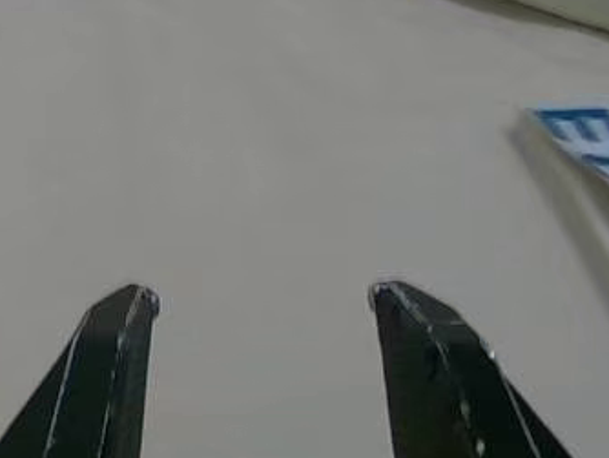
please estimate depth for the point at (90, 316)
3.7in
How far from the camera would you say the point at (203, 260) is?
11.9in
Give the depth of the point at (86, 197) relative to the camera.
12.4in
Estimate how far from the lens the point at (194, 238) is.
12.2in
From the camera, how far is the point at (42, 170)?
12.7in
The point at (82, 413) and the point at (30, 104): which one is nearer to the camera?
the point at (82, 413)
